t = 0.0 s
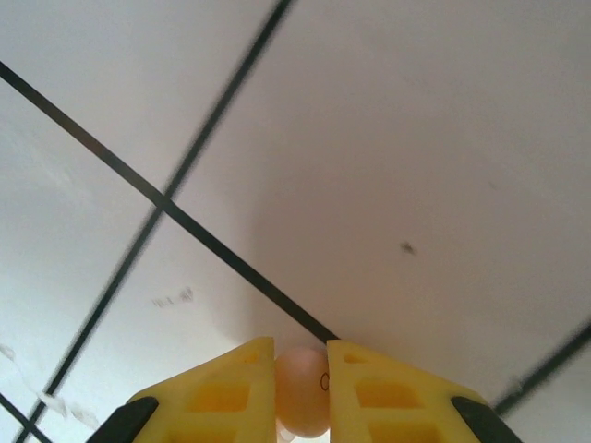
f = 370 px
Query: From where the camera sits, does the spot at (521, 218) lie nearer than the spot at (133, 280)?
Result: yes
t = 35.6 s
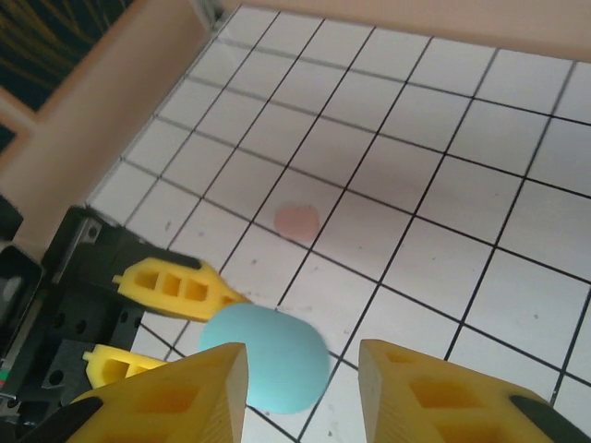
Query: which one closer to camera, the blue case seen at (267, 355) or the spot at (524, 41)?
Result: the blue case seen at (267, 355)
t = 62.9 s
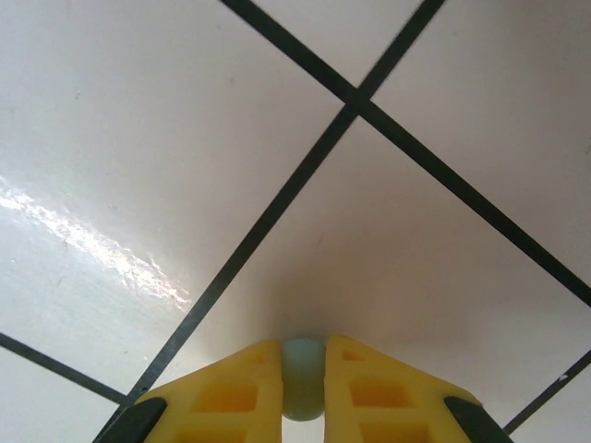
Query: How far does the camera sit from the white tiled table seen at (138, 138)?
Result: 0.080 metres
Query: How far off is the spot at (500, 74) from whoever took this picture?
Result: 0.080 metres
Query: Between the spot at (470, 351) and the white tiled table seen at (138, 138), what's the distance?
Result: 0.102 metres
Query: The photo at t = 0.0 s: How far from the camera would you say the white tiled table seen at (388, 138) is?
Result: 0.083 metres
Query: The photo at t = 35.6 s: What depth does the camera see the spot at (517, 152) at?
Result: 0.463 metres
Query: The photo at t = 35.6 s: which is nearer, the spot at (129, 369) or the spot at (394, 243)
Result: the spot at (129, 369)
